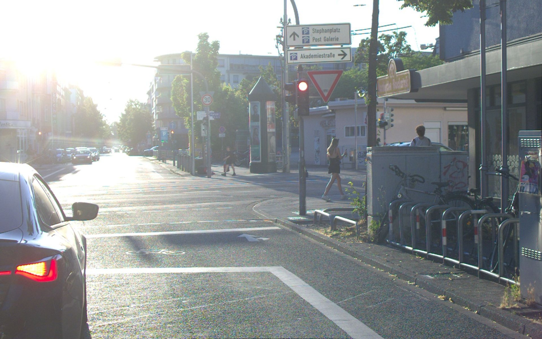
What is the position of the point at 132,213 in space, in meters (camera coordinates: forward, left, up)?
(23.47, 3.32, -1.16)

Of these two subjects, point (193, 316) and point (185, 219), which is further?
point (185, 219)

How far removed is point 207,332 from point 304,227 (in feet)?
34.9

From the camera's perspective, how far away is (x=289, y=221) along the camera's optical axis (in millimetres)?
20397

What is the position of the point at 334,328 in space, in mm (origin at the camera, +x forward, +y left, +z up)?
(8479, -568, -1417)

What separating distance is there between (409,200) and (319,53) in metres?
7.70

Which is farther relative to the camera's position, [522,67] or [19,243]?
[522,67]

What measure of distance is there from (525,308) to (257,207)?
1704 cm

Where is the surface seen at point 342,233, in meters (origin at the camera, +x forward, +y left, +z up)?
(17.21, -1.30, -1.19)

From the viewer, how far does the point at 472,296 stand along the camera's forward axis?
32.4 feet

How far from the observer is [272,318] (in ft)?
29.2

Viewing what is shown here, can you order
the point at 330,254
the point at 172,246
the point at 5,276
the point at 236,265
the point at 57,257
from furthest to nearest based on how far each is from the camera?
1. the point at 172,246
2. the point at 330,254
3. the point at 236,265
4. the point at 57,257
5. the point at 5,276

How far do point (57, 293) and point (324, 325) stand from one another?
13.7 ft

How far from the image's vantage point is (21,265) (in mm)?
4718

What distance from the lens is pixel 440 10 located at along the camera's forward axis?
17.9 m

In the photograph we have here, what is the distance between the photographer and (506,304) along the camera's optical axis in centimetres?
936

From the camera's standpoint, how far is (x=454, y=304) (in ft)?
32.8

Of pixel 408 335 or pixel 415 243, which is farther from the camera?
pixel 415 243

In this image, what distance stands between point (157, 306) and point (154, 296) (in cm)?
63

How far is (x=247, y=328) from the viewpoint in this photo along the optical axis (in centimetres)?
848

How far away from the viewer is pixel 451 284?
35.2 feet

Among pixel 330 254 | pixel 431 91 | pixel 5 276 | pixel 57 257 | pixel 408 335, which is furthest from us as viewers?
pixel 431 91

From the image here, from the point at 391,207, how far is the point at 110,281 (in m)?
5.48
